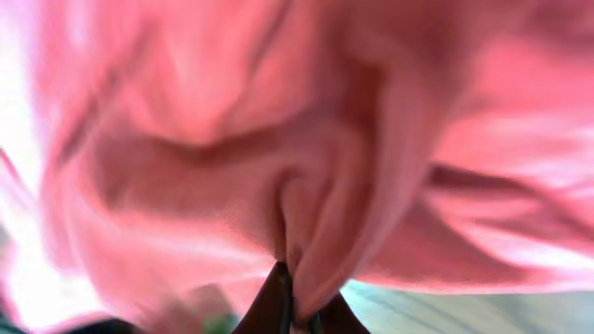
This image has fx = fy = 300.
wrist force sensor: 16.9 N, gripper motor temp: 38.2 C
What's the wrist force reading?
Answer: The wrist force sensor reads 16.9 N.
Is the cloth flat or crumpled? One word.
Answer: Crumpled
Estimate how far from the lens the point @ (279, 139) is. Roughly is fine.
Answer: About 14 cm
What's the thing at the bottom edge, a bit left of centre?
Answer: dark gripper fingertips
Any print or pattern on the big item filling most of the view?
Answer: No print is visible, it looks plain pinkish red with blurry folds.
